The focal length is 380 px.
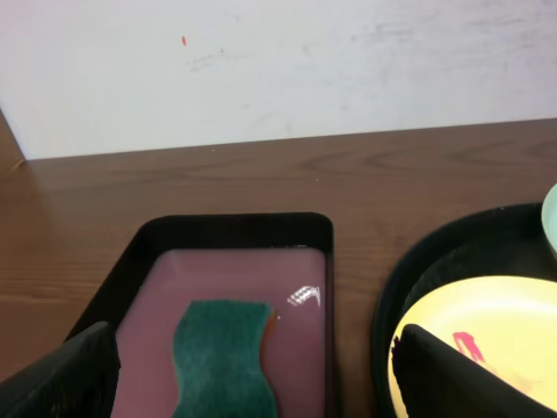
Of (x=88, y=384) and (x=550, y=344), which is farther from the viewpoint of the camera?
(x=550, y=344)

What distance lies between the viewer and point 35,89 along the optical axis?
1.920 ft

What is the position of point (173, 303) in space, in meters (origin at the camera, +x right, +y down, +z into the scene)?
(-0.094, 0.084, 0.329)

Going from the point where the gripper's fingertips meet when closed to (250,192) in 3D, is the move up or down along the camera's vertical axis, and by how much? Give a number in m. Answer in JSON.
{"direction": "up", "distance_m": 0.055}

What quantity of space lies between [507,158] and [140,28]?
1.709 ft

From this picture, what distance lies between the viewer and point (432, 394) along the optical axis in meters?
0.080

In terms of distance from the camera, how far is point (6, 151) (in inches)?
24.43

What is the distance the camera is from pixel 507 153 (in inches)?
19.33

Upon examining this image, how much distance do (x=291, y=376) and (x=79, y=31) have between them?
0.553m

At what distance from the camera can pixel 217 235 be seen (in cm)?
37.5

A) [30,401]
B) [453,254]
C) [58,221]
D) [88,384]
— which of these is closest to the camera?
[30,401]

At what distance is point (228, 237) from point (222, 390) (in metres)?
0.171

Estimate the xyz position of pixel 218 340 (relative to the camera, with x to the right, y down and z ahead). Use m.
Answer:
(-0.042, 0.091, 0.258)

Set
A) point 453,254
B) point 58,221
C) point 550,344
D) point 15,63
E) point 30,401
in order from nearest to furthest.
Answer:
1. point 30,401
2. point 550,344
3. point 453,254
4. point 58,221
5. point 15,63

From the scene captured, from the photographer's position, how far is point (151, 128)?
60.9cm

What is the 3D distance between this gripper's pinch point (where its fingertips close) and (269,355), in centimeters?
19.6

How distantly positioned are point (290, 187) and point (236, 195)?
0.229 ft

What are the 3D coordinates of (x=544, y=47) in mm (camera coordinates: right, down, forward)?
(350, -214, 514)

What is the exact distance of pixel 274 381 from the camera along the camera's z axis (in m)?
0.258

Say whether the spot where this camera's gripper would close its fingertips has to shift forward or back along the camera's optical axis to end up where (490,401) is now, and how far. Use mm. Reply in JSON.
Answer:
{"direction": "back", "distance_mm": 33}

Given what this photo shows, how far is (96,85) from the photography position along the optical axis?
57.5 centimetres

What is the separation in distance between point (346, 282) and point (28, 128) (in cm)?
60.7

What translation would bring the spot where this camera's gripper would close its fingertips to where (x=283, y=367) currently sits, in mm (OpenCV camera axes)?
(10, 78, 172)

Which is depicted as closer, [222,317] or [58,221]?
[222,317]

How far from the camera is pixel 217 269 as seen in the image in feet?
1.181

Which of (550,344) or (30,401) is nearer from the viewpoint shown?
(30,401)

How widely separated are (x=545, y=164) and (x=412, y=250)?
0.840ft
